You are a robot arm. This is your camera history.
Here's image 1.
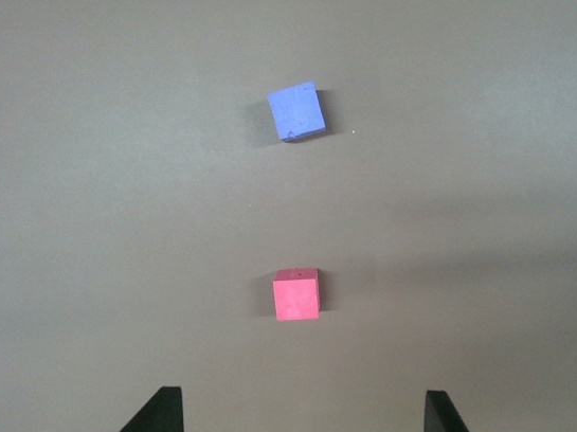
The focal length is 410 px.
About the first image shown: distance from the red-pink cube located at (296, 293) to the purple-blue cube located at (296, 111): 0.24 m
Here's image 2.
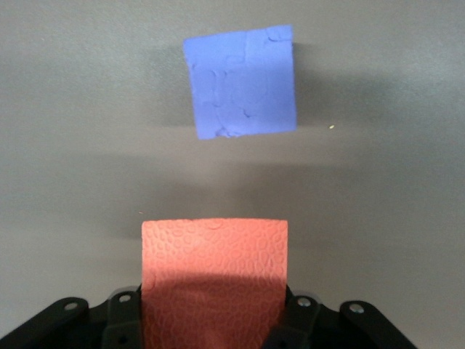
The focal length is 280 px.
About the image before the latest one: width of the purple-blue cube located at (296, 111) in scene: 0.06 m
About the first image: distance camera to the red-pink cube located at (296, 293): 0.58 m
